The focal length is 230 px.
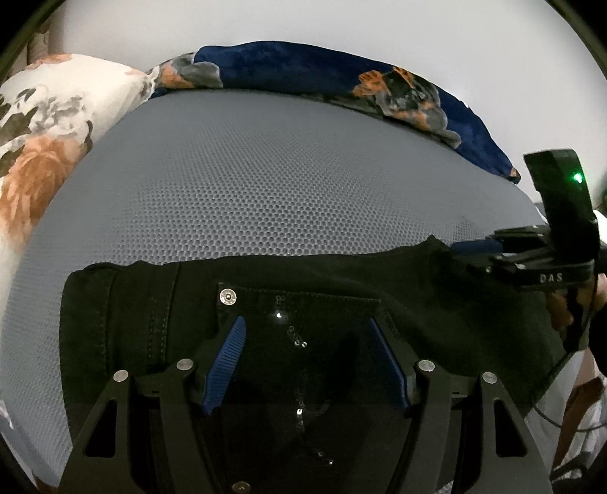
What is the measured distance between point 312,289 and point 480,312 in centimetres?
16.3

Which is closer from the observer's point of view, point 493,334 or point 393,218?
point 493,334

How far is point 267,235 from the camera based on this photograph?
0.623ft

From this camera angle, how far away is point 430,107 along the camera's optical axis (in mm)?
377

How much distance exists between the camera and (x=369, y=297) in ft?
0.48

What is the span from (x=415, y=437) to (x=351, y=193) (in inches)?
9.02

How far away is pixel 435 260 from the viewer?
0.622 ft

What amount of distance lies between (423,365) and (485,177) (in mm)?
586

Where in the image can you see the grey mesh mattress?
(266, 182)

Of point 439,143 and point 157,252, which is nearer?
point 157,252

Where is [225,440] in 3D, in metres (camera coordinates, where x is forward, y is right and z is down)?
(0.084, -0.040, 0.098)

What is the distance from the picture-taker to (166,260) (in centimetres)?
15.6

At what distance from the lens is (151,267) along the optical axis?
5.23 inches

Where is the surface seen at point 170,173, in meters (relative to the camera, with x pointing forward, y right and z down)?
(0.208, -0.137, -0.078)

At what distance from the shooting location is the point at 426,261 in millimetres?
189

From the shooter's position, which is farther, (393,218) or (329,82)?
(329,82)

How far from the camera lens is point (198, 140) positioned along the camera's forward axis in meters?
0.25

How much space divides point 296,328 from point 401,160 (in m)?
0.31
